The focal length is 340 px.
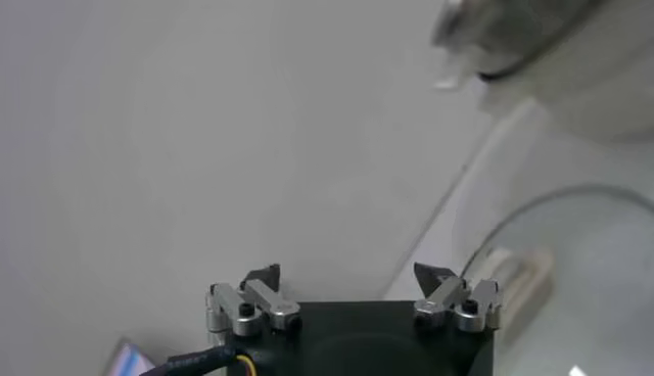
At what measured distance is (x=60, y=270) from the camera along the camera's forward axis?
0.719 meters

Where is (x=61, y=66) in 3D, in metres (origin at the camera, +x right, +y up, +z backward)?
(-0.498, 0.237, -0.626)

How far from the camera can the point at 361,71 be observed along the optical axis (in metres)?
0.637

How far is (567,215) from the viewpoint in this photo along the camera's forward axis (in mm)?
368

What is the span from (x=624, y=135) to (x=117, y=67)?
2.547 feet

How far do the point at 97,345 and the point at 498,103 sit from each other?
0.922 meters

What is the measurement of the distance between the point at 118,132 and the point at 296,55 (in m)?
0.383

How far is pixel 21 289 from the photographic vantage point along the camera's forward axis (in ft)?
2.393

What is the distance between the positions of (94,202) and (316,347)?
0.725m

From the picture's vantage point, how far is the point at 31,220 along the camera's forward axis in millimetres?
692

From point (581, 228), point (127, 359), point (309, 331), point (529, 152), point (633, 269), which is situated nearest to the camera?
point (309, 331)

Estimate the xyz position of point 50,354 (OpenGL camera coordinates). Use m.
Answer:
(-0.632, -0.366, -0.764)

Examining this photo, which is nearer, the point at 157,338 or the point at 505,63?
the point at 505,63

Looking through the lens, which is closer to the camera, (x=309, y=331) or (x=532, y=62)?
(x=309, y=331)

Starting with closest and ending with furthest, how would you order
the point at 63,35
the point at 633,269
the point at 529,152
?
the point at 633,269 < the point at 529,152 < the point at 63,35

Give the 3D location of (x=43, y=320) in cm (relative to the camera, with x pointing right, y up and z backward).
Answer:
(-63.3, -28.2, -74.6)

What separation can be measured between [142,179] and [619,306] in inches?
29.35

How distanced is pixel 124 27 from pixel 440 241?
2.312ft

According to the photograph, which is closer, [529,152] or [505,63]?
[505,63]

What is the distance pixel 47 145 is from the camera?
25.90 inches

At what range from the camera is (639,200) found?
301 mm

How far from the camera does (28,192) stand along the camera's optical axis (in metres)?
0.678

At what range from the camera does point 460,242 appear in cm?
55.0
